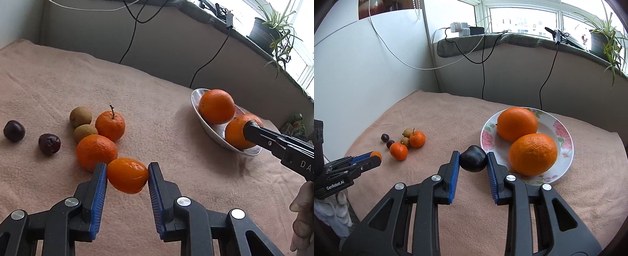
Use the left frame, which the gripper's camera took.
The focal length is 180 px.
The depth of the spot at (224, 160) is 28.9 centimeters.
In the real scene, the stem at (113, 113) and the small mandarin at (127, 176) are separated by 11.1 centimeters, point to point.
Subtracting the depth of the spot at (179, 114) from that of the spot at (213, 24) gives 13.6 centimeters.
The small mandarin at (127, 176) appears at a camera distance of 10.9 centimeters.
Seen from the camera, of the spot at (99, 153) and the stem at (113, 113) the further one is the stem at (113, 113).
The picture puts the spot at (76, 177) at a depth of 15.9 centimeters.
